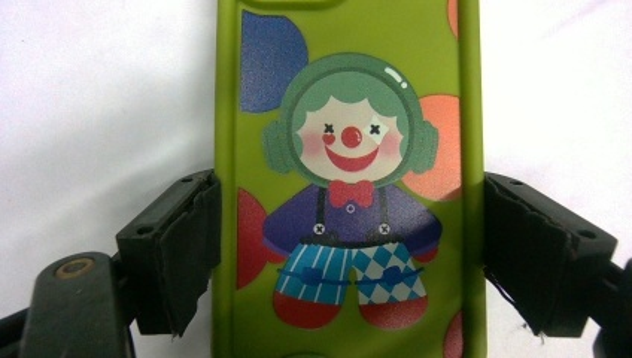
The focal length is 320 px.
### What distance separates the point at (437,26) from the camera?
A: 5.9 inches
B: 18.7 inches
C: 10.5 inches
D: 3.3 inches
D: 3.3 inches

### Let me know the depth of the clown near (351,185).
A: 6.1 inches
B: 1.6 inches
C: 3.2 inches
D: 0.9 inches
C: 3.2 inches

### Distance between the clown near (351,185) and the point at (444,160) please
1.0 inches

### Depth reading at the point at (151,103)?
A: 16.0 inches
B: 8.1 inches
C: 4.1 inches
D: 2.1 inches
C: 4.1 inches

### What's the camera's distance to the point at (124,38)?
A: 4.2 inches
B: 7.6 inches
A: 4.2 inches

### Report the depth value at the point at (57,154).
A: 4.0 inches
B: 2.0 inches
A: 4.0 inches

